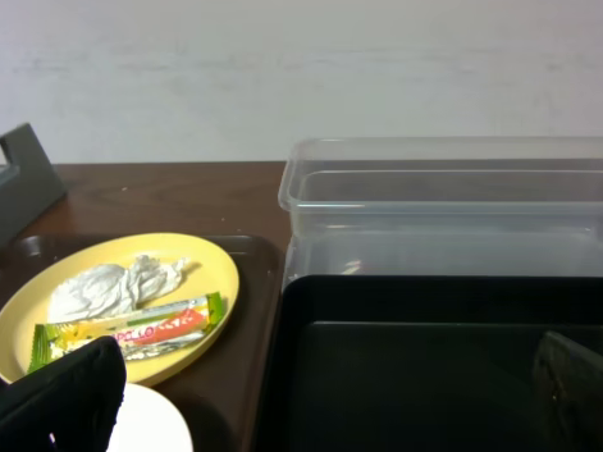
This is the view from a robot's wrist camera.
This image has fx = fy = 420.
Input: To separate the white tissue from the gripper, is it good advice to move the white tissue toward the camera image's left?
Output: yes
Input: To keep clear of the white tissue, which way should the gripper head, left or right, from the camera's view?
Output: right
Input: If the yellow plate at pixel (211, 268) were pushed to the right in the image, would it end up nearer the photo's centre?
Output: yes
